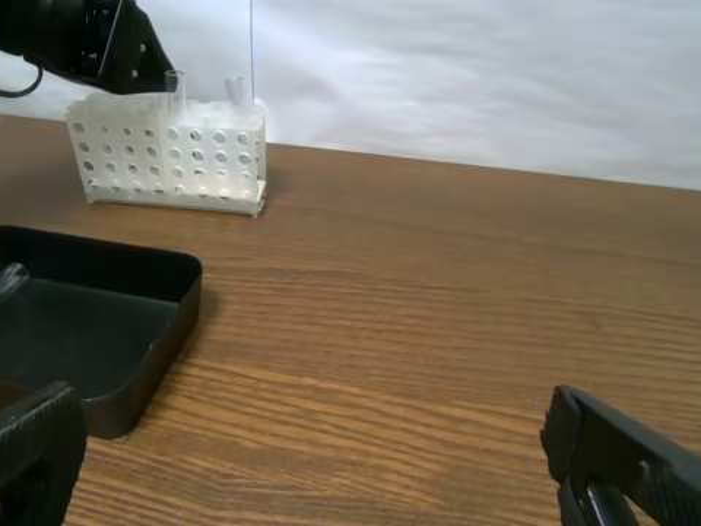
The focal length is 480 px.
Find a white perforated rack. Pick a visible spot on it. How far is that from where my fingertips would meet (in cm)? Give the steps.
Where the fingertips would meet: at (317, 409), depth ≈ 9.8 cm
White perforated rack: at (171, 151), depth ≈ 43.9 cm
Forward = object depth - fingertip depth = 43.9 - 9.8 = 34.1 cm
Right of the fingertips ≈ -13.3 cm
Down from the fingertips ≈ -13.7 cm
Straight-line distance = √(forward² + right² + down²) = √(34.1² + (-13.3)² + (-13.7)²) = 39.1 cm
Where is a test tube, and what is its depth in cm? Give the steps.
Position in the image: (174, 75)
Edges: (174, 70), (177, 115)
Size in pixels = √((177 - 174)² + (115 - 70)²) = 45 px
True size ≈ 3.9 cm
Distance from the camera = focal length · true size / size in pixels = 480 · 3.9 / 45 = 41.6 cm
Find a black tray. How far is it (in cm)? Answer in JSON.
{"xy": [34, 307], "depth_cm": 34.9}
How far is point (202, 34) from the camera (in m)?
0.563
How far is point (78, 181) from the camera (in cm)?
51.6
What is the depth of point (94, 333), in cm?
33.1
